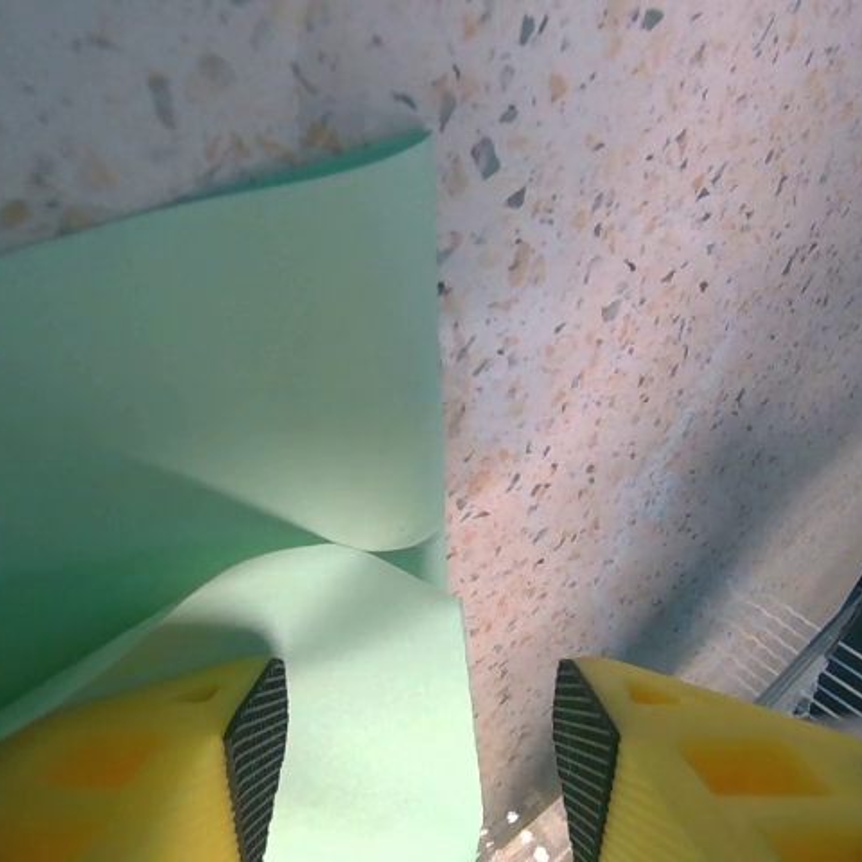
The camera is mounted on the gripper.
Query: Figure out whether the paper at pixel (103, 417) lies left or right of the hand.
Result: left
